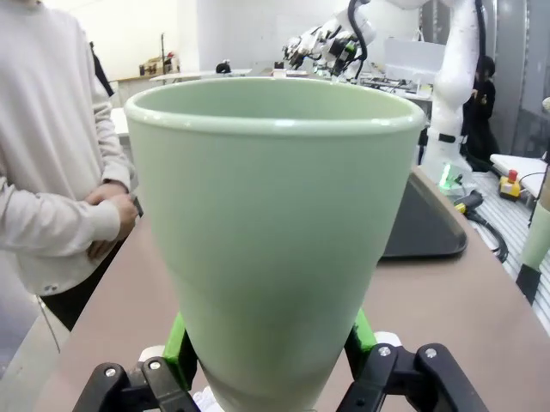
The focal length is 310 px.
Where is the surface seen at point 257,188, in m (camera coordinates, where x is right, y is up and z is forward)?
(-0.002, 0.005, 0.061)

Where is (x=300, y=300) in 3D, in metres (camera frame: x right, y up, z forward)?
(0.008, -0.022, 0.077)

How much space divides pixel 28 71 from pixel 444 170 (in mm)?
1051

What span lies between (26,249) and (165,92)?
1.565 ft

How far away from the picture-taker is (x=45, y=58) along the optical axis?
0.40 metres

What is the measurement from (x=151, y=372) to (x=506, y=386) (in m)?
0.35

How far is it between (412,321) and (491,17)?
3460mm

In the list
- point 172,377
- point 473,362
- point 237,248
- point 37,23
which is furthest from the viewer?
point 37,23

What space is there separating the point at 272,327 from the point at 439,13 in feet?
14.55

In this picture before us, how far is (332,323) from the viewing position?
87 mm

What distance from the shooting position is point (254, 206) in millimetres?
63

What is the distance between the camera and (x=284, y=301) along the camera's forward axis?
0.248 feet

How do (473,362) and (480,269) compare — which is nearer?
(473,362)

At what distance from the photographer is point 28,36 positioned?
353mm

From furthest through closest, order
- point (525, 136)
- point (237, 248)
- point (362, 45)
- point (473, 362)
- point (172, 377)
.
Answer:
point (525, 136) → point (362, 45) → point (473, 362) → point (172, 377) → point (237, 248)

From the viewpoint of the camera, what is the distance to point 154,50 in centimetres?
305.6

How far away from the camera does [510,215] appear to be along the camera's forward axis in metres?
0.77

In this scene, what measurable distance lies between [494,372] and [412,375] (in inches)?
11.16

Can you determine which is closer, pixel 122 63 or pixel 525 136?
pixel 525 136

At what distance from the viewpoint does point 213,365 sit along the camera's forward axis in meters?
0.10

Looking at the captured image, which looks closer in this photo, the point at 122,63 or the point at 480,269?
the point at 480,269

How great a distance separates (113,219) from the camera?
499 millimetres

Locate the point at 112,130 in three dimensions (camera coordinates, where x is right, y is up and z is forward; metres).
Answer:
(-0.358, 0.189, 0.631)
